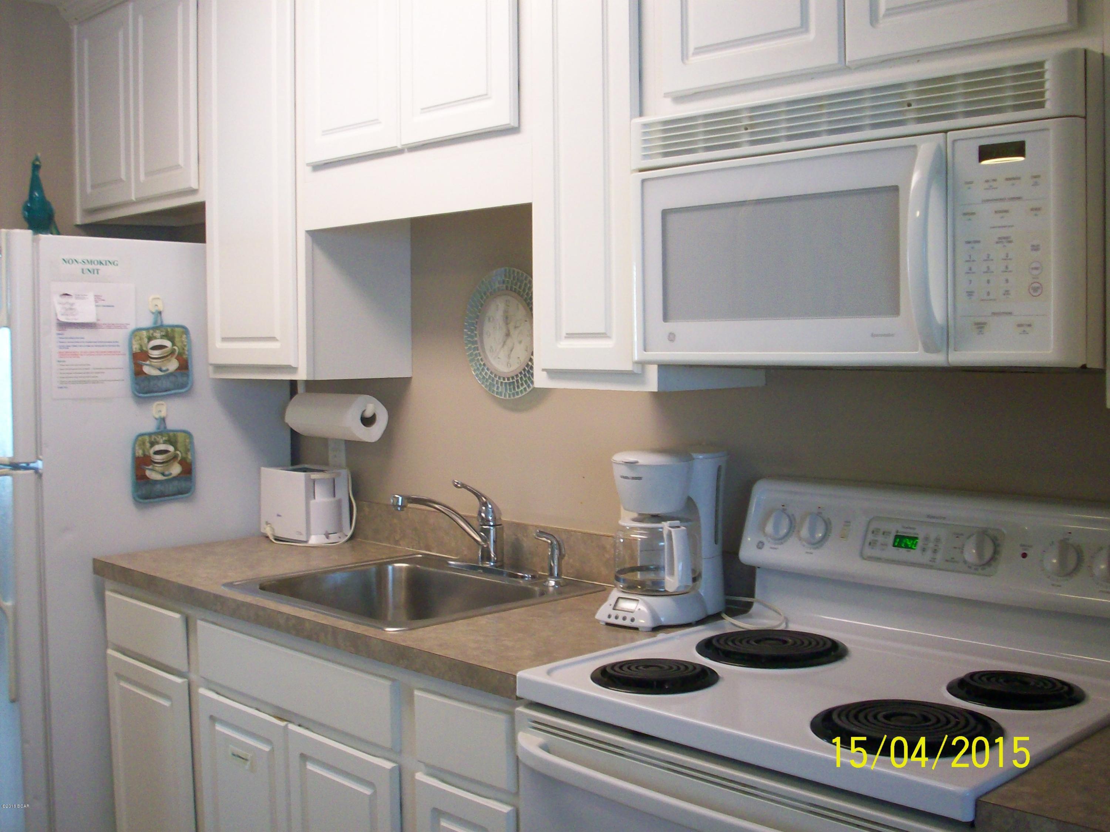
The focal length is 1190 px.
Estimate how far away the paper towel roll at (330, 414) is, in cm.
300.2
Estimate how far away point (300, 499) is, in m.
3.244
